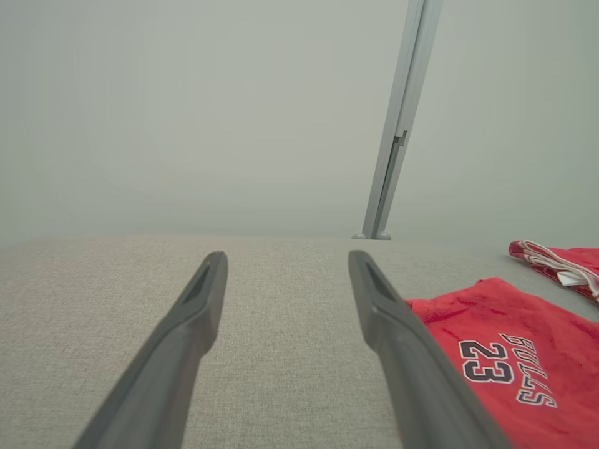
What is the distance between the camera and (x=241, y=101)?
0.66 meters

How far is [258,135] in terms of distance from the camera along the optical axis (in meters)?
0.69

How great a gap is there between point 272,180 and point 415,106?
367mm

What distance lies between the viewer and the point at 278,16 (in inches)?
23.78

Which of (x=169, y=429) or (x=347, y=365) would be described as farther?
(x=347, y=365)

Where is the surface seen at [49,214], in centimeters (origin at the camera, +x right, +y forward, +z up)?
(-59.1, 69.9, 2.5)

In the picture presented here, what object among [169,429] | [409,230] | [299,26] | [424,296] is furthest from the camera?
[409,230]

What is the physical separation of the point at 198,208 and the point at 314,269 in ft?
1.47

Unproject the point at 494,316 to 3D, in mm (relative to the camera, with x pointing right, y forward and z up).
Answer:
(164, 254, -77)

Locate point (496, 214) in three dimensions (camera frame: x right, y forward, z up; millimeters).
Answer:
(547, 854, 27)

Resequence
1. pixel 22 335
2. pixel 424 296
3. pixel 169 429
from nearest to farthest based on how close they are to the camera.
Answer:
pixel 169 429
pixel 22 335
pixel 424 296

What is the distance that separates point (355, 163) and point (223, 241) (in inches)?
16.41

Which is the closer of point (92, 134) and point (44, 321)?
point (44, 321)

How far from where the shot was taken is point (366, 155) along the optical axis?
2.411 ft

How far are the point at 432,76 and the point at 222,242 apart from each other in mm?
592

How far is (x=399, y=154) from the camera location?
0.75 metres

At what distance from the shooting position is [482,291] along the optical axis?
26.0cm

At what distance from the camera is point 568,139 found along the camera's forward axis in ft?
2.58

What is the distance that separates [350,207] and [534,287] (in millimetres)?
449

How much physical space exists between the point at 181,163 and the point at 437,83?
600 mm

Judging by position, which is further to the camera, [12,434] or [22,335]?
[22,335]

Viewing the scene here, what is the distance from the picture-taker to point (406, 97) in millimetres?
699

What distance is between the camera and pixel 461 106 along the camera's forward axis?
0.72m
